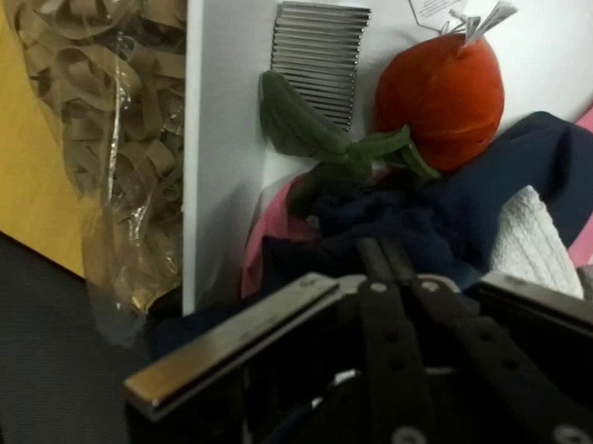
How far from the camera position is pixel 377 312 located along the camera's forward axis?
10.7cm

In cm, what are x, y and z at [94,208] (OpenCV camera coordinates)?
(-11.3, -0.7, 25.4)

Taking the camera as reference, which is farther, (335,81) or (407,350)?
(335,81)

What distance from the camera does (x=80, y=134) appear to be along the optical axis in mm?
259

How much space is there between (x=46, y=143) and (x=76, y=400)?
0.230 metres

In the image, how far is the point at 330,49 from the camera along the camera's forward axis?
302mm

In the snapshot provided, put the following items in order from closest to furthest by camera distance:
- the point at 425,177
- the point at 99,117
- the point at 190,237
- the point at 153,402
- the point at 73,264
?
the point at 153,402 → the point at 190,237 → the point at 99,117 → the point at 425,177 → the point at 73,264

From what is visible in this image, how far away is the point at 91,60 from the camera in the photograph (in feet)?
0.766

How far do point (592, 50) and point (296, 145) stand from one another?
0.643 ft

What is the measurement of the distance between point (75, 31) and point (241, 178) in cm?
11.6

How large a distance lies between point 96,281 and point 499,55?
27.8 cm

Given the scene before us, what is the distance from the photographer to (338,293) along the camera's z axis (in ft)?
0.403

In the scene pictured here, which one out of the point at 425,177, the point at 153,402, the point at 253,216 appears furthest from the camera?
the point at 253,216

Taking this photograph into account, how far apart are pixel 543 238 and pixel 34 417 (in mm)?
449

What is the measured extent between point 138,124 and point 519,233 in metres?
0.214

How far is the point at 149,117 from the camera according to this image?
24.6 cm

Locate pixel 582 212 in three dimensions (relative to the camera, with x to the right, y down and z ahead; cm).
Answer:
(16.8, -0.6, 26.3)

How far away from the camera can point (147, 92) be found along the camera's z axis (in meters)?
0.240

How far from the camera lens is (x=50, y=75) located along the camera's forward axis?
252mm

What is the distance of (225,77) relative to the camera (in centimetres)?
21.8

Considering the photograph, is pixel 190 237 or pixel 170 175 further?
pixel 170 175

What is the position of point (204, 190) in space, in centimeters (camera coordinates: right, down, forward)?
(-4.2, -1.4, 21.1)
